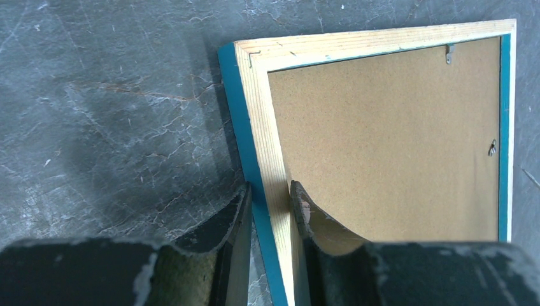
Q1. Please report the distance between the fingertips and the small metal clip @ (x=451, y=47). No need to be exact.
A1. 21 centimetres

